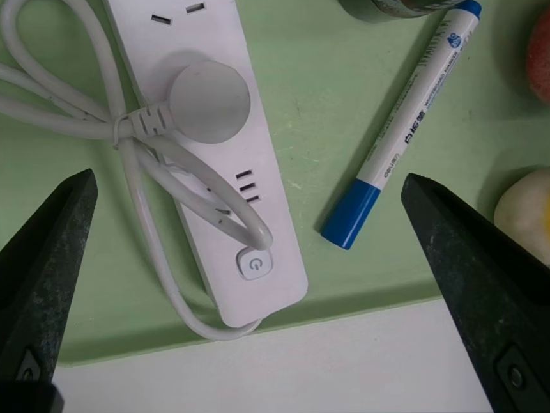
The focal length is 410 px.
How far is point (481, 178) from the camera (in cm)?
25.7
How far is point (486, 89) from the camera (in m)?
0.241
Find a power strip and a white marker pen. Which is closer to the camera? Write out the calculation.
Power strip: at (172, 6), depth ≈ 16.0 cm
White marker pen: at (459, 23), depth ≈ 20.8 cm
Compare the depths: 16.0 < 20.8
Closer to the camera: power strip
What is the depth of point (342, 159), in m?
0.230
